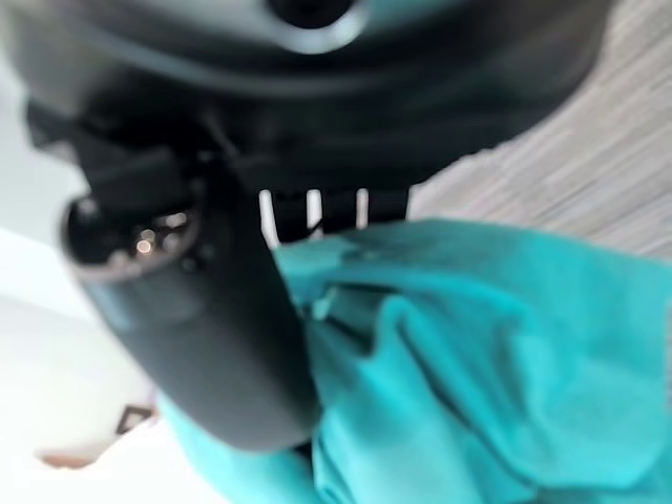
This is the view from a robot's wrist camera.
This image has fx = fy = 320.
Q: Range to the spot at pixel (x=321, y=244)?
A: approximately 106 mm
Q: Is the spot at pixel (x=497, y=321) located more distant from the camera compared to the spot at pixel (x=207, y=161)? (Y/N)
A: Y
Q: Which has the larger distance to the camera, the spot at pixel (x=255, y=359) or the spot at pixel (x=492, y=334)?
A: the spot at pixel (x=492, y=334)
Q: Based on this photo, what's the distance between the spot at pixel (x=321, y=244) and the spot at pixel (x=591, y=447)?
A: approximately 92 mm
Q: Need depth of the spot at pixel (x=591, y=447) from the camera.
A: approximately 81 mm
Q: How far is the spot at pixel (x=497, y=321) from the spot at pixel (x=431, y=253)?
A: approximately 27 mm
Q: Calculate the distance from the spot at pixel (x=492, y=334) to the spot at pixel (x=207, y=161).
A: approximately 85 mm
